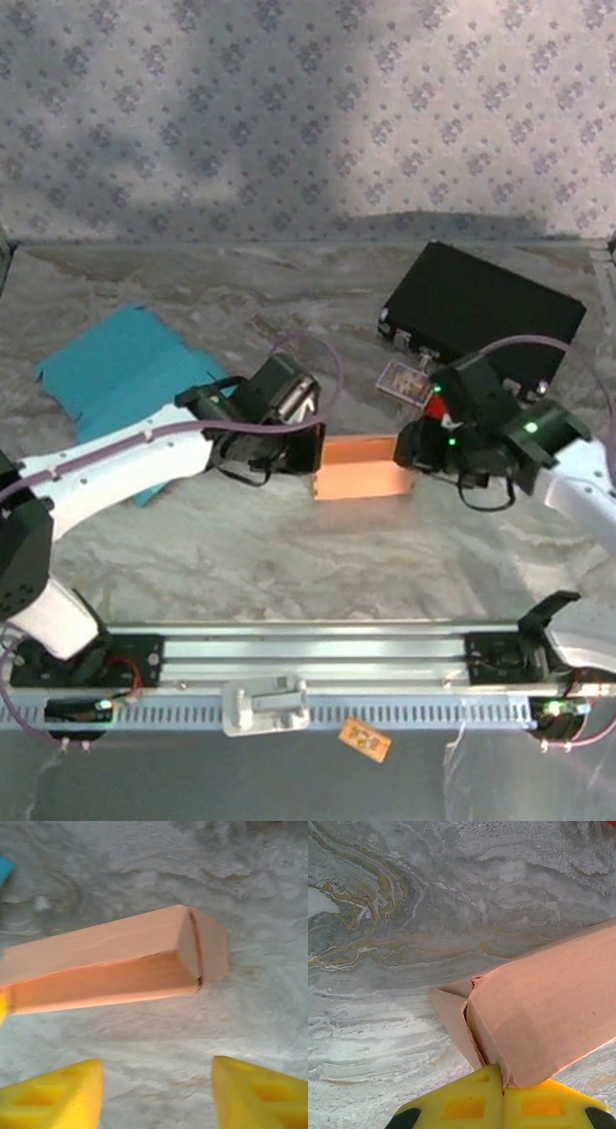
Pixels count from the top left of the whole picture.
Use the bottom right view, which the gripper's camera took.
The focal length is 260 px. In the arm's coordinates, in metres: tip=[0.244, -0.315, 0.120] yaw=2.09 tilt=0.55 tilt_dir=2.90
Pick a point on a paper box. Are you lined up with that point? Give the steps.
Paper box: pixel (594, 995)
Going straight down, the gripper lands at: (447, 1026)
Gap right in the picture ≈ 0.031 m
Gap up in the picture ≈ 0.031 m
Picture right, in the arm's axes = (cos(yaw), sin(yaw)) = (cos(2.09), sin(2.09)) = (-0.496, 0.868)
Picture up, in the arm's axes = (-sin(yaw), cos(yaw)) = (-0.868, -0.496)
Move = gap right · picture right + gap up · picture up = 0.031 · (-0.496, 0.868) + 0.031 · (-0.868, -0.496) = (-0.042, 0.012) m
New position = tip + move = (0.244, -0.315) + (-0.042, 0.012) = (0.202, -0.303) m
Length of the move = √((-0.042)² + 0.012²) = 0.044 m
Lined up (within 0.02 m)? 0.044 ≥ 0.02, so no
